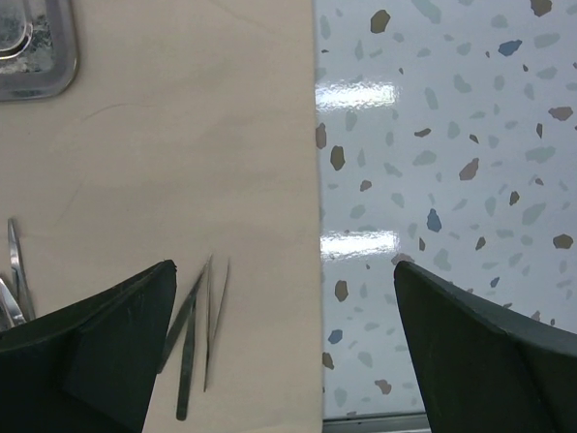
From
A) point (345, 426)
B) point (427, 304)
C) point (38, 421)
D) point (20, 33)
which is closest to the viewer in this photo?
point (38, 421)

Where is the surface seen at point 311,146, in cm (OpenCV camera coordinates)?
(1.9, -5.8, 31.8)

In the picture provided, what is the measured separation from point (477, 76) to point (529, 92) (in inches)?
1.85

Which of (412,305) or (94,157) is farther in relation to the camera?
(94,157)

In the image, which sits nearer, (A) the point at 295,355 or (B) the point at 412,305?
(B) the point at 412,305

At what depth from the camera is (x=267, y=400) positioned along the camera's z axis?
1.172 ft

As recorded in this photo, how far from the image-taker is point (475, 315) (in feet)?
0.293

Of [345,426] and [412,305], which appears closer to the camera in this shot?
[412,305]

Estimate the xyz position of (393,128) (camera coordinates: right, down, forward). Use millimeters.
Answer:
(88, -74, 320)

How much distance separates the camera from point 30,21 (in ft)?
0.962

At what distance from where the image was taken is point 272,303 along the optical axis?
1.119 ft

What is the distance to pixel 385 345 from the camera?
0.356 metres

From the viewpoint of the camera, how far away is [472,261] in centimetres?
34.3

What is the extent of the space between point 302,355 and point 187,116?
0.235 meters

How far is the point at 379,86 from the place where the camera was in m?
0.314

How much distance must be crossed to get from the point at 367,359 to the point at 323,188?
0.169m

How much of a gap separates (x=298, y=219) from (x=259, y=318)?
0.318ft

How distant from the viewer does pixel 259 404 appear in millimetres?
358

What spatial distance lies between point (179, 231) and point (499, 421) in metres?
0.286

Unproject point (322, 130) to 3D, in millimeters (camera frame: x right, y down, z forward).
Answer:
(28, -71, 319)

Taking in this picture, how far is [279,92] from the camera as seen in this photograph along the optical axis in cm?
31.0

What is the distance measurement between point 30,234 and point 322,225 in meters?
0.251

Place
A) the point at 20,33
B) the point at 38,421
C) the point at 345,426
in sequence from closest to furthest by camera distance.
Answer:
the point at 38,421
the point at 20,33
the point at 345,426
